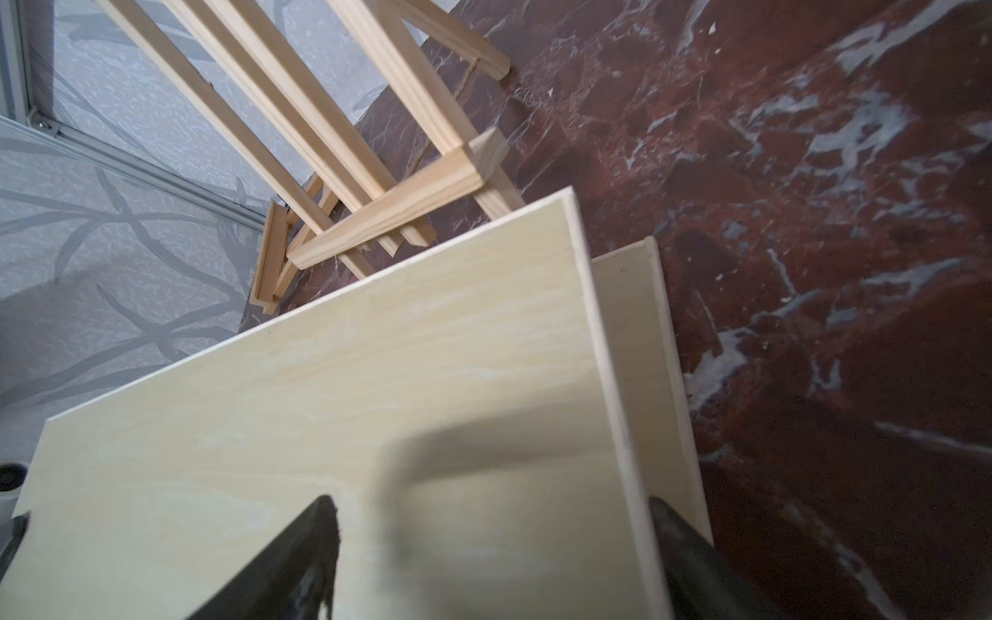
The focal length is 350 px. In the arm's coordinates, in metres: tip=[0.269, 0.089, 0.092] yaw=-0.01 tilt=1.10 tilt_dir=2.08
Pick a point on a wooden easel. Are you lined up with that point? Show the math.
Wooden easel: pixel (397, 215)
Going straight down, the gripper lands at: (487, 511)
Error right in the picture ≈ -0.049 m
Error up in the picture ≈ 0.114 m
Picture right, in the arm's axes = (cos(yaw), sin(yaw)) = (cos(-0.01), sin(-0.01)) = (1.000, -0.010)
Picture up, in the arm's axes = (-sin(yaw), cos(yaw)) = (0.010, 1.000)
Move = error right × picture right + error up × picture up = -0.049 × (1.000, -0.010) + 0.114 × (0.010, 1.000) = (-0.048, 0.114) m
New position = tip + move = (0.269, 0.089) + (-0.048, 0.114) = (0.221, 0.203) m
Length of the move = √((-0.048)² + 0.114²) = 0.124 m
Lined up (within 0.02 m)? 0.124 ≥ 0.02, so no
